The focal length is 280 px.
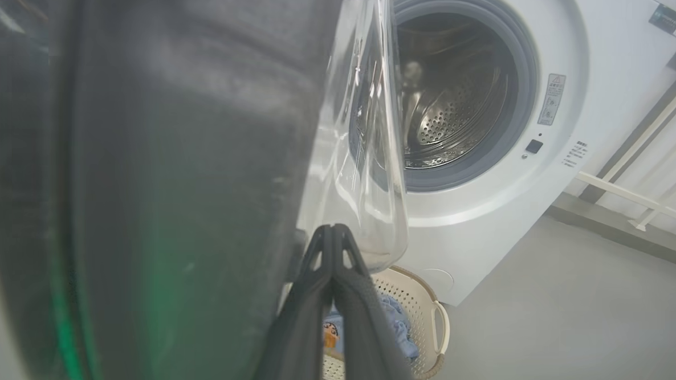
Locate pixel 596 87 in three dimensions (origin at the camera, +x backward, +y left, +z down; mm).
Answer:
(-418, -400, -160)

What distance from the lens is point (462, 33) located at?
16.89 inches

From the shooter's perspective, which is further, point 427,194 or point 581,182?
point 581,182

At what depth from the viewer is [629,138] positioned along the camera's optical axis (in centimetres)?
137.1

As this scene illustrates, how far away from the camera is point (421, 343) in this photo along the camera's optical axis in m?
0.542

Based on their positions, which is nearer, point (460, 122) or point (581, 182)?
point (460, 122)

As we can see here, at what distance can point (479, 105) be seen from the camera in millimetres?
492

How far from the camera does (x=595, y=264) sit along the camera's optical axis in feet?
3.822

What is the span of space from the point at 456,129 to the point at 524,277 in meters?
0.745

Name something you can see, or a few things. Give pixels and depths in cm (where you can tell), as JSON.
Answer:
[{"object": "drum", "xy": [448, 114], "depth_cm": 51.6}, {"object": "washing machine door", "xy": [175, 182]}]

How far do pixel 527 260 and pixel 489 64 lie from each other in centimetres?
90.5

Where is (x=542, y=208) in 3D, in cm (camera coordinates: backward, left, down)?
(-53.7, -40.3, 3.7)

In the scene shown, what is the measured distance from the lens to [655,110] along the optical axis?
4.117 feet

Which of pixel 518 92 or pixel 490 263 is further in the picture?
pixel 490 263

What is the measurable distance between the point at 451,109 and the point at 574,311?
0.878 m

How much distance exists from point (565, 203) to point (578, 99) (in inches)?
52.87

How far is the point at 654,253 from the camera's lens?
1.398 meters

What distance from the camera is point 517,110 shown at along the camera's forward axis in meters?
0.468
